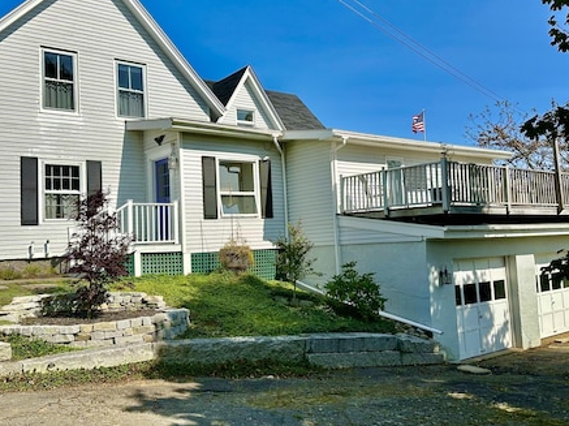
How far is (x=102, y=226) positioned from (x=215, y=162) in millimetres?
5589

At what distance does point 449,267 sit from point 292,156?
578 centimetres

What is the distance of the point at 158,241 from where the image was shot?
1326 cm

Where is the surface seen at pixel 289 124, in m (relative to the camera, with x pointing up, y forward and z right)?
(3.52, 20.54, 0.21)

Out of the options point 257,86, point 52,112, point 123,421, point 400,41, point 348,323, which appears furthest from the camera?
point 257,86

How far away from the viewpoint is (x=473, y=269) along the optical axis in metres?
13.7

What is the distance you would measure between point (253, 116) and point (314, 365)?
11.9 meters

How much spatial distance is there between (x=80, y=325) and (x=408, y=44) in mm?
12920

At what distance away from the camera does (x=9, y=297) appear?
947 centimetres

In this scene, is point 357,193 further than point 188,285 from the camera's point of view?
Yes

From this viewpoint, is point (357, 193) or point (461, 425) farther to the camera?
point (357, 193)

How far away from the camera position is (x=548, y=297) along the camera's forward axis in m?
16.1

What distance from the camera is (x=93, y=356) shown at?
303 inches

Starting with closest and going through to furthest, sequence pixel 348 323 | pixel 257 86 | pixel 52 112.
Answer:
pixel 348 323, pixel 52 112, pixel 257 86

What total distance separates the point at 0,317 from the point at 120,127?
23.8 ft

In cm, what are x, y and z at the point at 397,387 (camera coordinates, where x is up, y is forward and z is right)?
(-282, 851, 184)

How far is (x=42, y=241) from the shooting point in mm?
12966

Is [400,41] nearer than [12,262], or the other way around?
[12,262]

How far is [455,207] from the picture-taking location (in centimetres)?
1227

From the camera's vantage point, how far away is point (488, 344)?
1373cm

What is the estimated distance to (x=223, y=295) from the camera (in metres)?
11.8

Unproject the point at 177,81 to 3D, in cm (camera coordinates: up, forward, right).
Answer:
(404, 1590, -327)

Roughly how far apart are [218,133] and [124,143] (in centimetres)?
270
